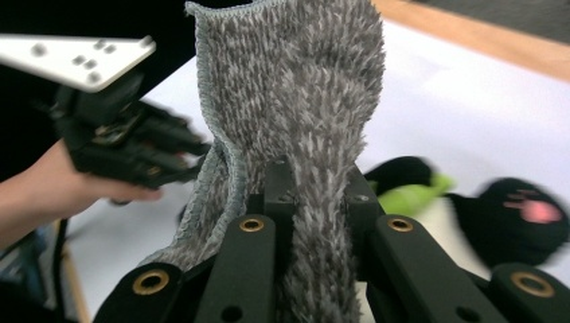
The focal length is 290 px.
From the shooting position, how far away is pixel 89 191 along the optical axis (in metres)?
0.234

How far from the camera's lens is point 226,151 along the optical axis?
12.0 centimetres

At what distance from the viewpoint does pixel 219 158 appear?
0.406 feet

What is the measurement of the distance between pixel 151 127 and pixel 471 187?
0.911 feet

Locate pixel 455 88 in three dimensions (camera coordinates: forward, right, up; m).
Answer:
(0.313, 0.184, 0.079)

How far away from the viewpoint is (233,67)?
13.2 centimetres

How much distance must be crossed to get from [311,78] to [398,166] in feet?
0.362

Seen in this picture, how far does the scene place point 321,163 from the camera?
0.084 meters

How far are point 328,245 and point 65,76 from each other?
18.8 cm

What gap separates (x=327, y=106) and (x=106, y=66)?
0.162 m

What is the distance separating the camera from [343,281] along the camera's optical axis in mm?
72

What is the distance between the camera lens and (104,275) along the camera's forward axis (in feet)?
1.055

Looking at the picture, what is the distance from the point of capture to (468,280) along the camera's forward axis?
0.175 feet

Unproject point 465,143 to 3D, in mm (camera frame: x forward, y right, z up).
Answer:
(279, 174, 17)

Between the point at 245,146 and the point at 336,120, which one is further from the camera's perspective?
the point at 245,146

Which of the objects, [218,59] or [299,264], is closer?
[299,264]

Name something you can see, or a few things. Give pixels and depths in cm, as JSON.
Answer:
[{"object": "limp grey towel", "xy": [296, 101], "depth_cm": 9.7}]
